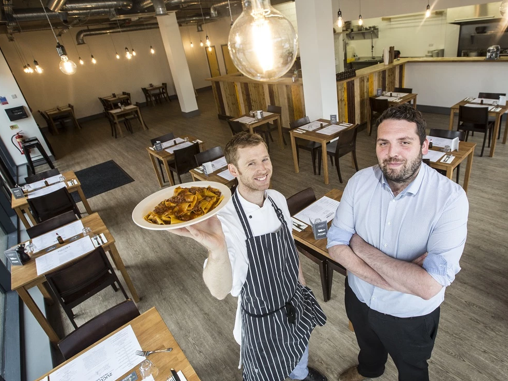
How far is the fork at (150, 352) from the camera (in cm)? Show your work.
Edge pixels: (135, 352), (172, 349)
Actual size ≈ 21.3 cm
Size in the image = √((172 − 135)² + (352 − 349)²) = 37 px
Focal length ≈ 300 px
Depth = focal length × actual size ÷ size in the image = 300 × 21.3 ÷ 37 = 172.7 cm
